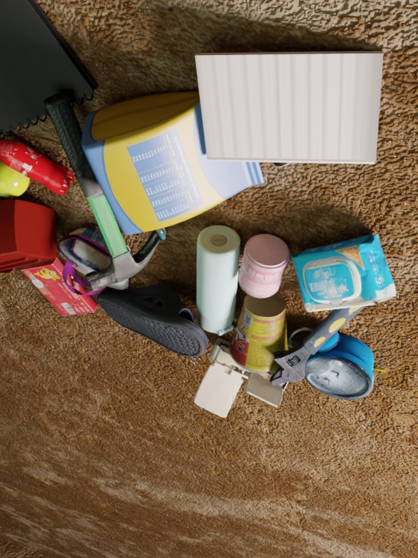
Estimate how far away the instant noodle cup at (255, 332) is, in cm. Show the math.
Opposite edges: (258, 298), (258, 370)
Actual size across the line of sight ≈ 11.8 cm
Size in the image = 370 - 298 = 72 px
Focal length ≈ 710 px
Distance = focal length * actual size / size in the image = 710 * 11.8 / 72 = 116.4 cm
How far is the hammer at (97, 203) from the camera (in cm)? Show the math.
Opposite edges: (66, 91), (112, 284)
Actual size across the line of sight ≈ 29.2 cm
Size in the image = sqrt((112 - 66)^2 + (284 - 91)^2) = 198 px
Distance = focal length * actual size / size in the image = 710 * 29.2 / 198 = 104.7 cm
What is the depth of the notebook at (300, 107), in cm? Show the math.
Opposite edges: (199, 103), (380, 103)
Actual size across the line of sight ≈ 21.4 cm
Size in the image = 380 - 199 = 181 px
Distance = focal length * actual size / size in the image = 710 * 21.4 / 181 = 83.9 cm
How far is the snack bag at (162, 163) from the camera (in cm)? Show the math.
Opposite edges: (121, 229), (257, 162)
Actual size across the line of sight ≈ 20.2 cm
Size in the image = sqrt((257 - 121)^2 + (229 - 162)^2) = 152 px
Distance = focal length * actual size / size in the image = 710 * 20.2 / 152 = 94.4 cm
